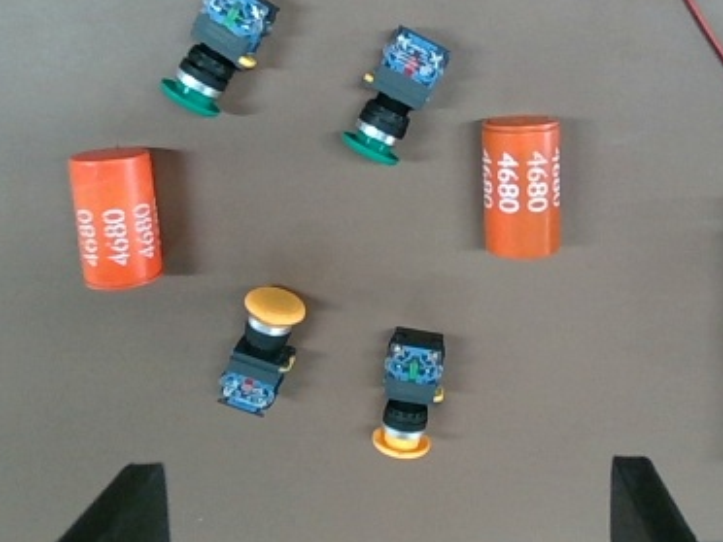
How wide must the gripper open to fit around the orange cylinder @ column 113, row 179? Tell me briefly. The width of the orange cylinder @ column 113, row 179 is 45 millimetres.
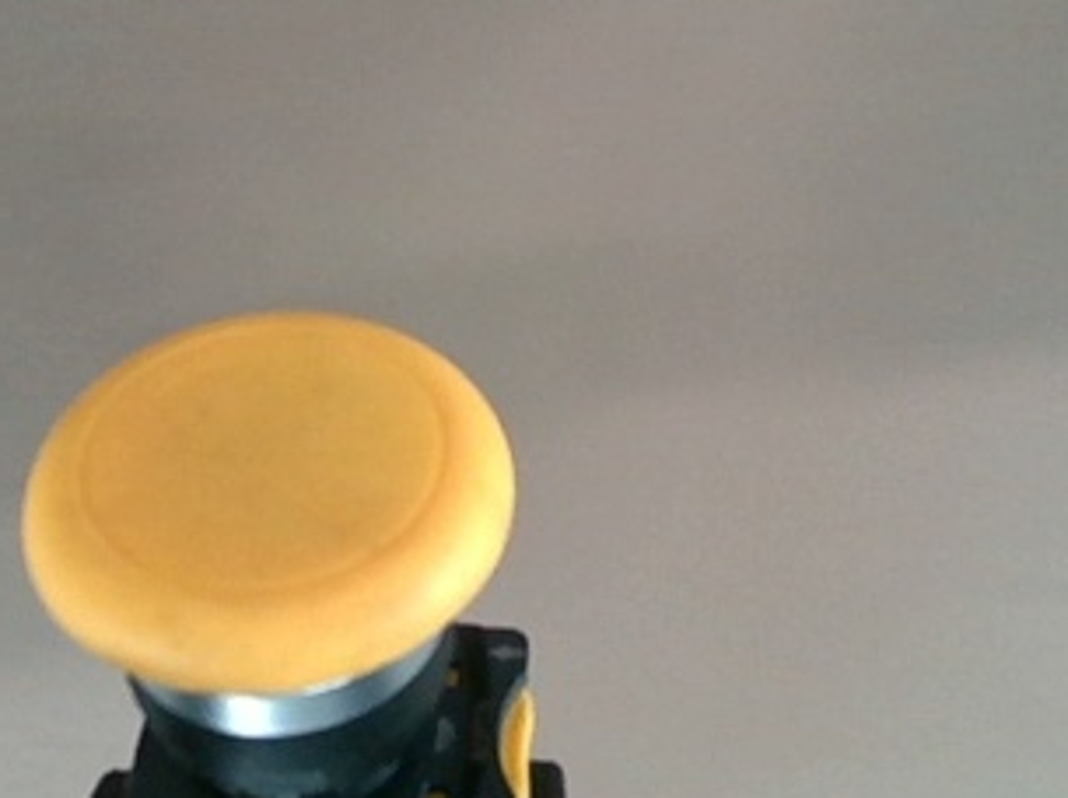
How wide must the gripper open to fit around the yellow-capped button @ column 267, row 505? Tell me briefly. The width of the yellow-capped button @ column 267, row 505 is 38 millimetres.
